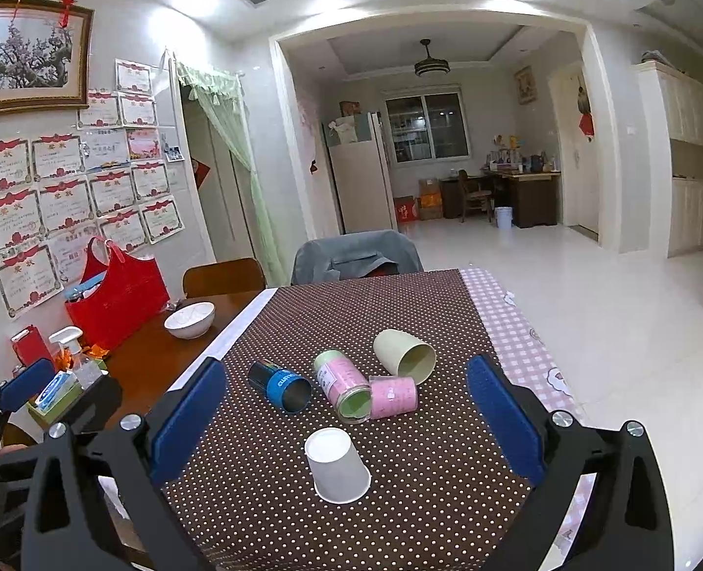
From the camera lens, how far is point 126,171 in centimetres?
105.0

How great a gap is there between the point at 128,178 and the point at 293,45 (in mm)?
2089

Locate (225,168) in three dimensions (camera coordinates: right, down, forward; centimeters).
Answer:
(-108.2, -99.9, 230.9)

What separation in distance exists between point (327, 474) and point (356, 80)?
5212 mm

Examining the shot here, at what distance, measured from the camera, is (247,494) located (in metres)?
0.315

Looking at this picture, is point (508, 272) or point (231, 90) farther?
point (508, 272)

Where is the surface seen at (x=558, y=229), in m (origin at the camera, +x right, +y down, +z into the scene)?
(2.668, -0.692, 3.195)

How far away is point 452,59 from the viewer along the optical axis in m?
3.591

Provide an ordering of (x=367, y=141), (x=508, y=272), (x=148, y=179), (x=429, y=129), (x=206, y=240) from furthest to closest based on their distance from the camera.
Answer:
(x=429, y=129)
(x=367, y=141)
(x=508, y=272)
(x=206, y=240)
(x=148, y=179)

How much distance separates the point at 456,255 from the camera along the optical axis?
304.0cm

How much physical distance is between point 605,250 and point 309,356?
330.9 centimetres

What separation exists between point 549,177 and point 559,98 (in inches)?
43.30

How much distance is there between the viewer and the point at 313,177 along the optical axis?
2.844 m

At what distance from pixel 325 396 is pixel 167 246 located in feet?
4.279

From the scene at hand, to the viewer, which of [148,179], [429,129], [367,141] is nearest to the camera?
[148,179]

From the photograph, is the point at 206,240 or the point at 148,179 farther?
the point at 206,240

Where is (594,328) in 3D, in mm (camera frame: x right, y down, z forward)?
(1521, 289, 1432)

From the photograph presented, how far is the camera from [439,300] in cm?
74.2

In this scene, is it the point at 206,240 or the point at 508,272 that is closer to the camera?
the point at 206,240

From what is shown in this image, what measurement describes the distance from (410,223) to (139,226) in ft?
13.510

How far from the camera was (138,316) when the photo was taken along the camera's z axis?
91.4cm

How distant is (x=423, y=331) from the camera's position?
0.628 meters

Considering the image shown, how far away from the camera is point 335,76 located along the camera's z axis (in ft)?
12.176
